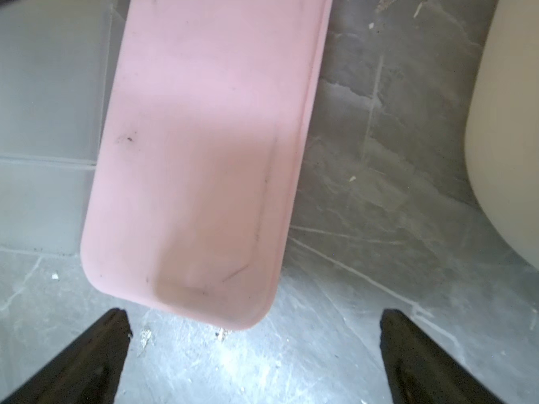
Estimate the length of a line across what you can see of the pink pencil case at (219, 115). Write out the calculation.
Physical size ~ 8.9 cm
Opposite edges: (111, 94), (307, 132)
Apparent size = sqrt((307 - 111)**2 + (132 - 94)**2) = 200 px
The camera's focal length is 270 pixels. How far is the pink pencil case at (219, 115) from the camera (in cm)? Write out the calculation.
Distance = focal length * physical size / apparent size = 270 * 8.9 / 200 = 12.0 cm
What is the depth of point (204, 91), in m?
0.117
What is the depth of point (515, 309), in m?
0.125
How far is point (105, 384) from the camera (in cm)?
8.6
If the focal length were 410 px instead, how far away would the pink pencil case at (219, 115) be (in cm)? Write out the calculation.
Distance = focal length * physical size / apparent size = 410 * 8.9 / 200 = 18.2 cm
